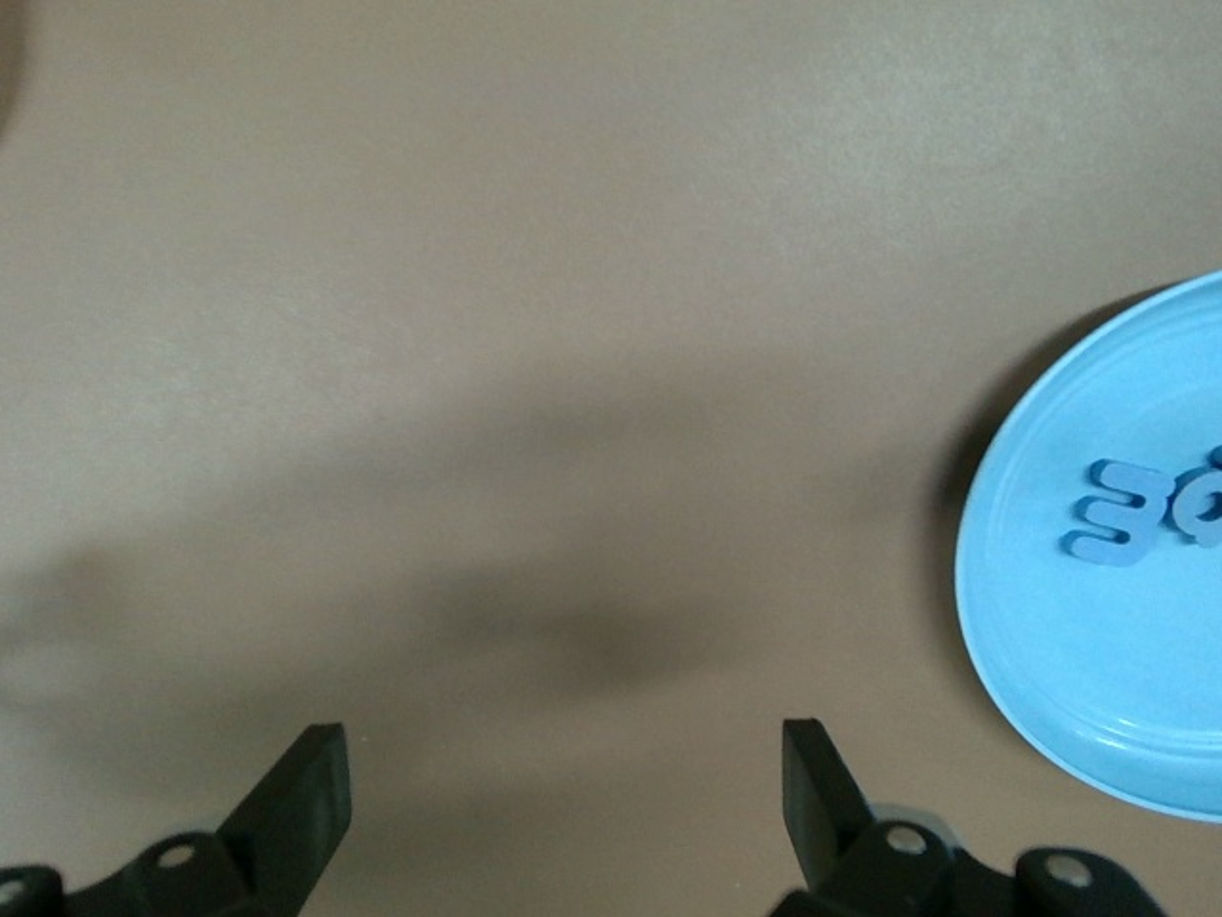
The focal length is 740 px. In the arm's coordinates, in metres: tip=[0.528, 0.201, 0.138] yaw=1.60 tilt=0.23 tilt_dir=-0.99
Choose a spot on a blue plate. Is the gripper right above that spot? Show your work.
Blue plate: pixel (1089, 564)
Spot straight below the gripper: (653, 527)
Offset right in the picture ≈ 0.162 m
Offset up in the picture ≈ -0.005 m
Picture right, in the arm's axes = (cos(yaw), sin(yaw)) = (cos(1.60), sin(1.60)) = (-0.029, 1.000)
Picture up, in the arm's axes = (-sin(yaw), cos(yaw)) = (-1.000, -0.029)
Move = offset right × picture right + offset up × picture up = 0.162 × (-0.029, 1.000) + (-0.005) × (-1.000, -0.029) = (0.000, 0.162) m
Goal = tip + move = (0.528, 0.201) + (0.000, 0.162) = (0.528, 0.363) m
Distance to move = √(0.000² + 0.162²) = 0.162 m
Lined up (within 0.02 m)? 0.162 ≥ 0.02, so no
